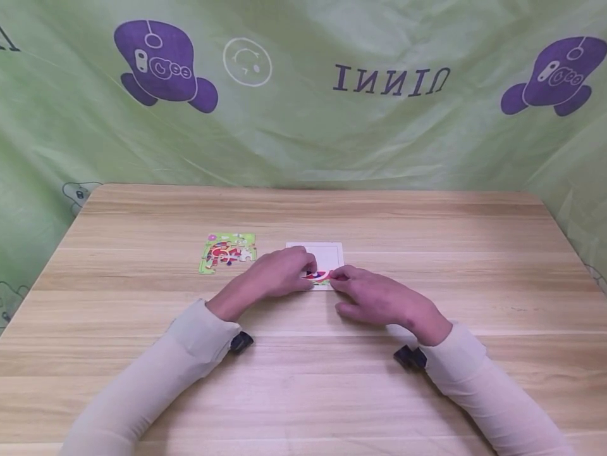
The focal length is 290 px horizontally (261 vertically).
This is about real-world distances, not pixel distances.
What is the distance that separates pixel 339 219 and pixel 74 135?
1.771 feet

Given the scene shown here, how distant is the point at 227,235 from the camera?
0.586 metres

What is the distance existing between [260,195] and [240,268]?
20.2 centimetres

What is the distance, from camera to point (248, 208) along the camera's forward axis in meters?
0.639

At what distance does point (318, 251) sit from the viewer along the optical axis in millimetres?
567

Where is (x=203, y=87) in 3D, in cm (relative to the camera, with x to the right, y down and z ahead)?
(-15.5, -24.0, 46.3)

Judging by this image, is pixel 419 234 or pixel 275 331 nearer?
pixel 275 331

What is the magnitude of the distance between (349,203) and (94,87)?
19.72 inches

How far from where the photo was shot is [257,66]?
44.3 centimetres

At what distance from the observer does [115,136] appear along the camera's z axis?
1.866 feet

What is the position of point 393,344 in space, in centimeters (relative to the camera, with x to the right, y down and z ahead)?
(14.4, 20.5, 46.1)

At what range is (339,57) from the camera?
1.366 ft

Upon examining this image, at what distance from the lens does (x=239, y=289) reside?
407 millimetres

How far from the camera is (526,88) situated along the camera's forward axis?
0.485 m

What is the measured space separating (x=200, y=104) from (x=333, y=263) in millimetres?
375

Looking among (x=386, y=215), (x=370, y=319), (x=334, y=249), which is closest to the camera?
(x=370, y=319)

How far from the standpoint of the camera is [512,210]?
0.639 meters

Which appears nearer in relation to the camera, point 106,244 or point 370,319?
point 370,319

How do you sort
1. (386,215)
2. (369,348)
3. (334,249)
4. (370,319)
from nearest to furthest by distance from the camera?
(370,319)
(369,348)
(334,249)
(386,215)

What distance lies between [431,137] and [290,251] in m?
0.365

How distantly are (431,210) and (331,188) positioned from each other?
0.748 ft

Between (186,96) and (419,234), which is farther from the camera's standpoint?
(419,234)

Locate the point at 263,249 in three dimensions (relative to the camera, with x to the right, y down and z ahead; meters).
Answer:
(-0.077, 0.046, 0.570)
